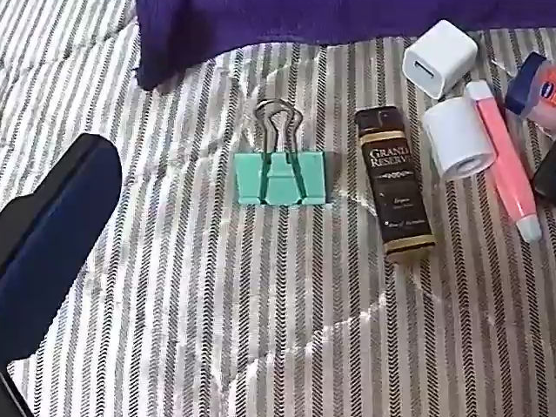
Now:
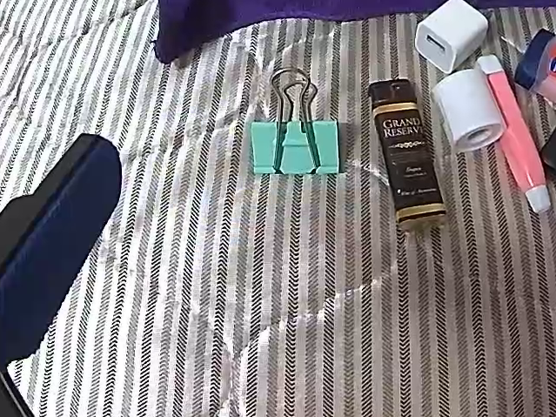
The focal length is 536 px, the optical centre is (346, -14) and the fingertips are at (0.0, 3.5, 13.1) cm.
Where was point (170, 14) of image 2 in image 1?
[152, 43]
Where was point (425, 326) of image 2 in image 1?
[414, 358]
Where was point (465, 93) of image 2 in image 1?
[453, 121]
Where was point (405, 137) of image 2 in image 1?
[393, 167]
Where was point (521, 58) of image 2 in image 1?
[512, 83]
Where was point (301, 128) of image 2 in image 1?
[286, 159]
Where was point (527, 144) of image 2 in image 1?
[518, 173]
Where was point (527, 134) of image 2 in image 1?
[518, 162]
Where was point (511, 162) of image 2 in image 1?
[501, 191]
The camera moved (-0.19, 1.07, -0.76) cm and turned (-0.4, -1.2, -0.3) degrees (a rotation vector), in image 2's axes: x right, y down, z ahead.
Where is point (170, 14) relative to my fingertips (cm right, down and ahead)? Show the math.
Match in image 1: (152, 43)
Lens distortion: small
Corrected for the turn = (152, 43) rotated by (0.4, 1.2, 0.3) degrees = (164, 38)
Disparity in y = 38 − 14 = 24 px
Pixels from centre = 38 − (-14) = 52 px
Depth = (focal length × move down − pixels from centre × move ahead) / disparity = (536 × 1.07 − 52 × (-0.76)) / 24 = (573.52 − (-39.52)) / 24 = 613.04 / 24 = 25.5 cm
Right of the camera ≈ -8.7 cm
Down from the camera ≈ 1.4 cm
Offset = (right, down, depth) − fingertips = (-8.7, 1.4, 25.5) − (0.0, 3.5, 13.1) = (-8.7, -2.1, 12.4) cm
Would the fingertips close on that exact spot? no
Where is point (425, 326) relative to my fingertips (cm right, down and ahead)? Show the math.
Match in image 1: (414, 358)
Lens distortion: too large to triangulate
Depth ≈ 19.0 cm
Right of the camera ≈ 3.3 cm
Down from the camera ≈ 14.3 cm
Offset = (right, down, depth) − fingertips = (3.3, 14.3, 19.0) − (0.0, 3.5, 13.1) = (3.3, 10.8, 5.9) cm
Would the fingertips close on that exact spot? no
